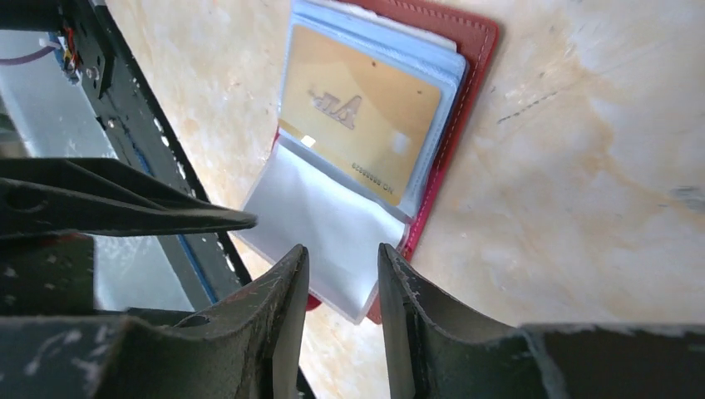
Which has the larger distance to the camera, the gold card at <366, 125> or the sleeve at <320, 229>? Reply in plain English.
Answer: Given the gold card at <366, 125> and the sleeve at <320, 229>, the farther one from the lens is the sleeve.
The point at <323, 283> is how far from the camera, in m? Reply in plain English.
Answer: The point at <323, 283> appears at a camera distance of 0.190 m.
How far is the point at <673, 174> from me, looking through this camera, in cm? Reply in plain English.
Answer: From where the picture was taken, the point at <673, 174> is about 10.6 cm away.
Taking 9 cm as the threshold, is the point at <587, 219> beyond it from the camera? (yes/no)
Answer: Yes.
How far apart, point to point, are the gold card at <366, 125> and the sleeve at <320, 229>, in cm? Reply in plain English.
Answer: The 3D distance between the gold card at <366, 125> and the sleeve at <320, 229> comes to 6.7 cm.
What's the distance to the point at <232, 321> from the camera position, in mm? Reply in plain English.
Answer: The point at <232, 321> is at a depth of 72 mm.
